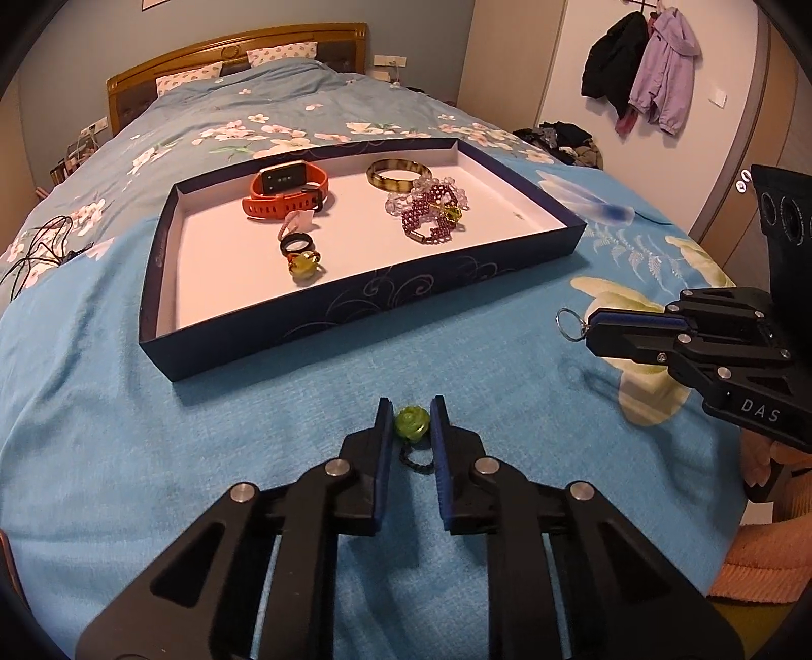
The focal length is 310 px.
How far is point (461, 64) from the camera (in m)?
1.854
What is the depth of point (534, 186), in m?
0.243
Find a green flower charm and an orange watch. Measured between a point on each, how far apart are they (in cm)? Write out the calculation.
Green flower charm: pixel (412, 420), depth ≈ 12.1 cm
Orange watch: pixel (297, 182), depth ≈ 23.7 cm
Difference across the image ≈ 19.0 cm
Depth difference = 23.7 − 12.1 = 11.6 cm
Distance = √(difference across the image² + depth difference²) = √(19.0² + 11.6²) = 22.3 cm
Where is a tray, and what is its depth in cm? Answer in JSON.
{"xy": [221, 296], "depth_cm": 15.9}
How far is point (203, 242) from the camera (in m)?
0.188
